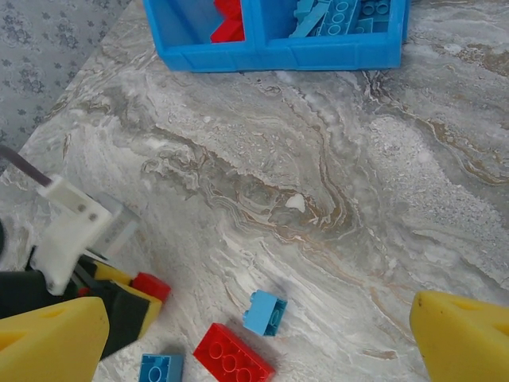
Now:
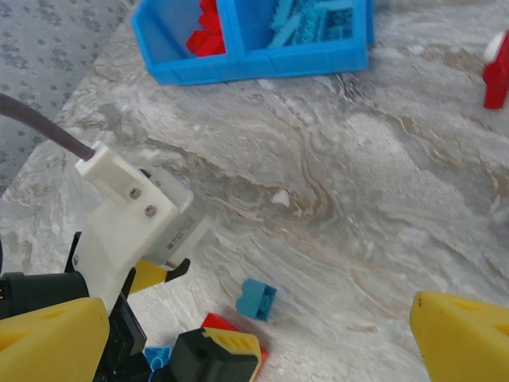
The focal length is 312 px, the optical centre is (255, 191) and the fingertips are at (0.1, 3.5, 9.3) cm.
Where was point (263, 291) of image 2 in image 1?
[274, 305]
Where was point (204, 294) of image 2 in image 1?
[208, 300]
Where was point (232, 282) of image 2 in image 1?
[239, 290]
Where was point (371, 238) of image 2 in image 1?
[393, 254]
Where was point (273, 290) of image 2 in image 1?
[283, 302]
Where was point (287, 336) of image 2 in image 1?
[296, 354]
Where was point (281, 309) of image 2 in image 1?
[291, 323]
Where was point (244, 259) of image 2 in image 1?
[253, 266]
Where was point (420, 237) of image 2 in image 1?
[448, 258]
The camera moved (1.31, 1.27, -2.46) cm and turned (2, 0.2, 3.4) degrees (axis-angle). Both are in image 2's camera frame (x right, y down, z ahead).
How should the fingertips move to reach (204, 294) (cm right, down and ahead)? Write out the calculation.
Same point in image 1: (208, 300)
Lens distortion: small
With the camera's turn undone = (208, 300) rotated by (-2, -0.2, -3.4) degrees = (213, 315)
Disparity in y = 315 - 294 = 21 px
Pixels from centre = 315 - 191 = 124 px
Depth = (focal length · move down - pixels from centre · move ahead) / disparity = (312 · 1.27 - 124 · (-2.46)) / 21 = (396.24 - (-305.04)) / 21 = 701.28 / 21 = 33.4 cm
Right of the camera = (x - centre x) · depth / focal length = (204 - 255) · 33.4 / 312 = -5.5 cm
Down from the camera = (y - centre y) · depth / focal length = (294 - 191) · 33.4 / 312 = 11.0 cm
Offset = (right, down, depth) - fingertips = (-5.5, 11.0, 33.4) - (0.1, 3.5, 9.3) = (-5.6, 7.5, 24.1) cm
Would the fingertips close on that exact spot? no
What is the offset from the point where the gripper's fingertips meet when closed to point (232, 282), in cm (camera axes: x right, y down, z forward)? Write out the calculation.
Same point in image 1: (239, 290)
Lens distortion: small
With the camera's turn undone = (239, 290) rotated by (-2, -0.2, -3.4) degrees = (244, 303)
Disparity in y = 303 - 282 = 21 px
Pixels from centre = 303 - 191 = 112 px
Depth = (focal length · move down - pixels from centre · move ahead) / disparity = (312 · 1.27 - 112 · (-2.46)) / 21 = (396.24 - (-275.52)) / 21 = 671.76 / 21 = 32.0 cm
Right of the camera = (x - centre x) · depth / focal length = (232 - 255) · 32.0 / 312 = -2.4 cm
Down from the camera = (y - centre y) · depth / focal length = (282 - 191) · 32.0 / 312 = 9.3 cm
Offset = (right, down, depth) - fingertips = (-2.4, 9.3, 32.0) - (0.1, 3.5, 9.3) = (-2.5, 5.8, 22.7) cm
Would the fingertips close on that exact spot? no
